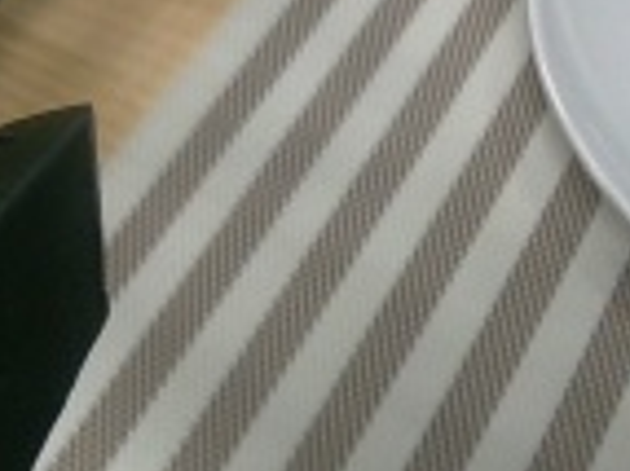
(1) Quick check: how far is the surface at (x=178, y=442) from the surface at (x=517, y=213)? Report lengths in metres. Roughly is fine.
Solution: 0.10 metres
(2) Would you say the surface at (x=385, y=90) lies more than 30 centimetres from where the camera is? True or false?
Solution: false
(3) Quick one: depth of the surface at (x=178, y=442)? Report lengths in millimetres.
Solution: 220 millimetres
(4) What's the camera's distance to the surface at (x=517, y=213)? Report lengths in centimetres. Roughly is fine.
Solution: 23 centimetres
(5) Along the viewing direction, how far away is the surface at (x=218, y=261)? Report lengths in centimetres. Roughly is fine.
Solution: 24 centimetres
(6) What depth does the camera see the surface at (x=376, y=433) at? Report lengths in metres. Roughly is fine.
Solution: 0.22 metres
